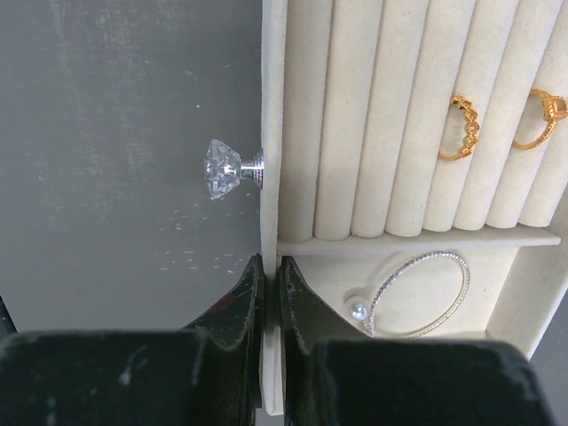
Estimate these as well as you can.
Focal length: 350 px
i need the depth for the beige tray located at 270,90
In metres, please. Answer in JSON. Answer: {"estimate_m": 0.108}
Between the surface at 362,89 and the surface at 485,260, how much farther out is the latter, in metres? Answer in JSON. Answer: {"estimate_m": 0.050}
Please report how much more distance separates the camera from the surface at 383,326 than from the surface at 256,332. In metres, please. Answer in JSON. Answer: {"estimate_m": 0.129}
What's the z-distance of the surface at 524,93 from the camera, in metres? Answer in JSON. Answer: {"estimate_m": 0.155}
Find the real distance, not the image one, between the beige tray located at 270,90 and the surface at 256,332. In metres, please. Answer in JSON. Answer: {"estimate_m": 0.073}
